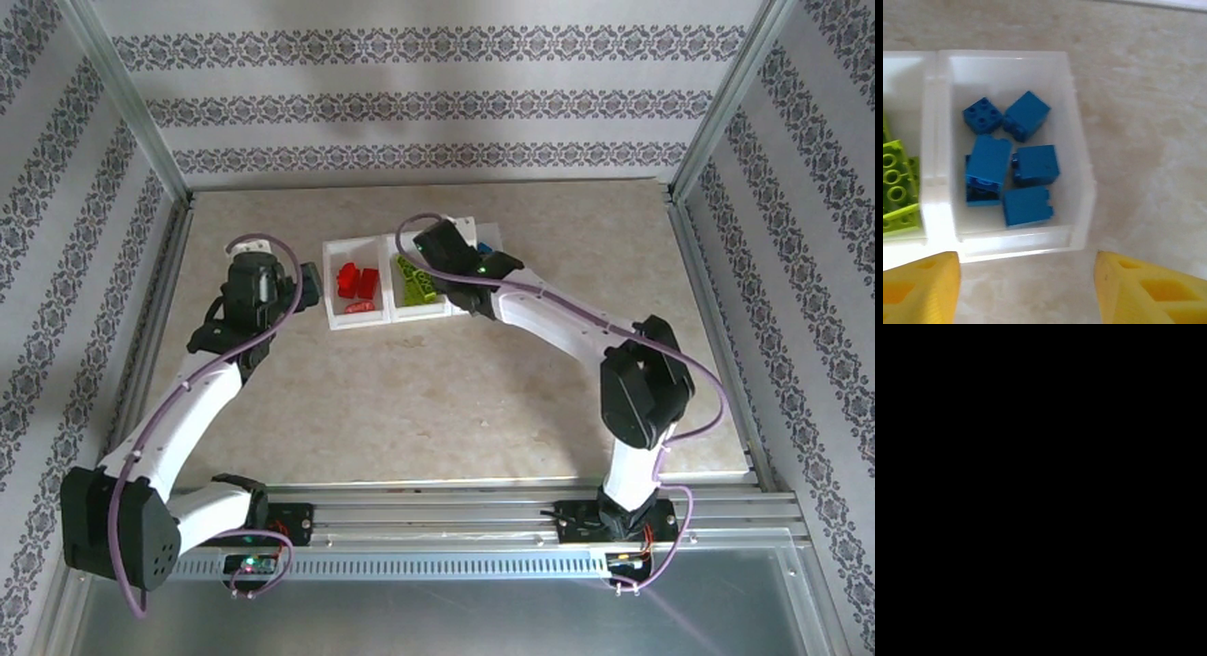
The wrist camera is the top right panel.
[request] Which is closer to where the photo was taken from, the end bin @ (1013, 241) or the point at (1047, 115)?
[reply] The end bin @ (1013, 241), I think.
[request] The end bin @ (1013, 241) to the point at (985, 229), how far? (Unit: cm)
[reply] Around 4.6 cm.
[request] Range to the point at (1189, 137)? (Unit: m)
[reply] The camera is 0.348 m from the point at (1189, 137).
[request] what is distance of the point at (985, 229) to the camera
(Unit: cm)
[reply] That's 25.3 cm.
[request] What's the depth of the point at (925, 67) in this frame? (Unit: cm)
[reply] About 22.3 cm from the camera.
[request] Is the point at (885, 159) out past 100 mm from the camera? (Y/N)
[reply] Y.
